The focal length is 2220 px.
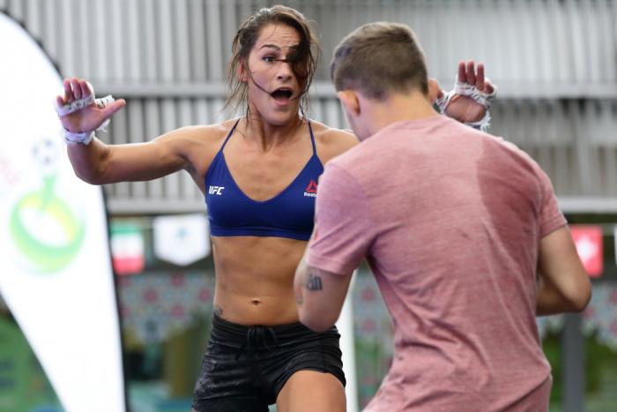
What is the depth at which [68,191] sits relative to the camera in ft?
31.4

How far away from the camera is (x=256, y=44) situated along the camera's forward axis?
656cm

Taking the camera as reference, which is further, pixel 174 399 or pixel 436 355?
pixel 174 399

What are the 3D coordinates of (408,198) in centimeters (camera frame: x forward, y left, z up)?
(446, -20, 2)

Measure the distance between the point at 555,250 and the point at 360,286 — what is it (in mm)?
12438

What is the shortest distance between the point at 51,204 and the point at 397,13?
21.8 feet

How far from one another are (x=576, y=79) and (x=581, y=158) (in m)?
0.57

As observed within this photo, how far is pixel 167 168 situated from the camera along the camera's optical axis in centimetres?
656

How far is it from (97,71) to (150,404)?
320cm

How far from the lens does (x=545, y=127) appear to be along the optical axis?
1621 cm

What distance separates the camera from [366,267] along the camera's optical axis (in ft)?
56.3

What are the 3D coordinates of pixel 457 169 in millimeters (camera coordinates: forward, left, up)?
(4502, -302, 73)

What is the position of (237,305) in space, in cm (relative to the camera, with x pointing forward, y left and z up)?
(645, 21, -29)

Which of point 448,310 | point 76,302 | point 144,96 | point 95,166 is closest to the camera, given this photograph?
point 448,310

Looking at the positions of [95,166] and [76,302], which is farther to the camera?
[76,302]

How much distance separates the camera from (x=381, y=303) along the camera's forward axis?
17154 millimetres

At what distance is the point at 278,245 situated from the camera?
6.36m

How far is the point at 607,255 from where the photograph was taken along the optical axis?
1661 cm

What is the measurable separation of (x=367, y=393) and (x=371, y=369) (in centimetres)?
25

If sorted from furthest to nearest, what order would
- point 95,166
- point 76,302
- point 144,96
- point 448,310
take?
point 144,96 > point 76,302 > point 95,166 > point 448,310

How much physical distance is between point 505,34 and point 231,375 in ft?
32.3

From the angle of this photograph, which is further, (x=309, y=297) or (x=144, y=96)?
(x=144, y=96)

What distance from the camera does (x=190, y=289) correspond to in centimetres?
1715
